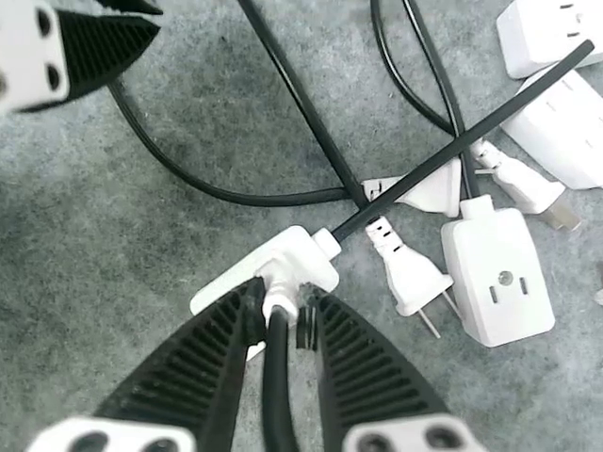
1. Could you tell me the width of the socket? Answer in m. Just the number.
0.033
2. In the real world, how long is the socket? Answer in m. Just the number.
0.057
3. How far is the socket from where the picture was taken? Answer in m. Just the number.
0.165
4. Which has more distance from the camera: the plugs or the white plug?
plugs
